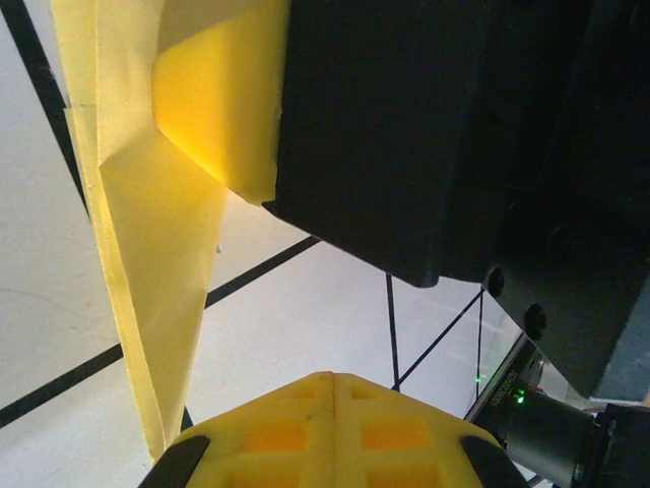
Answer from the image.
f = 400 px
The depth of the spot at pixel 137,20 is 0.083m.
Looking at the spot at pixel 297,55 and the spot at pixel 483,277, the camera sits closer to the spot at pixel 297,55.
Along the camera's viewing axis, the spot at pixel 568,89 is 0.065m out.
